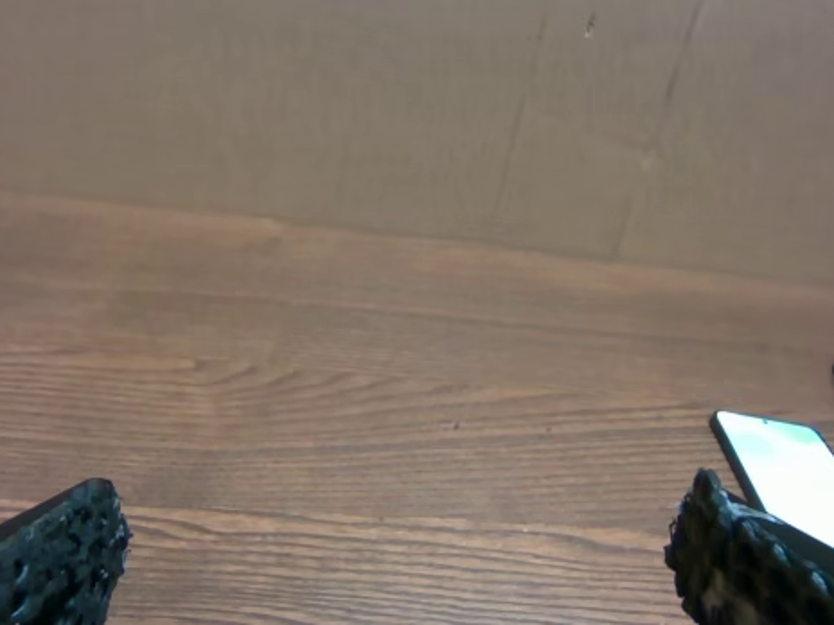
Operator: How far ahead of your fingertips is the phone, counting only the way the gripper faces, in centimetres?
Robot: 20.6 cm
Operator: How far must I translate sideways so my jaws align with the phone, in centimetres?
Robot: right: 24.2 cm
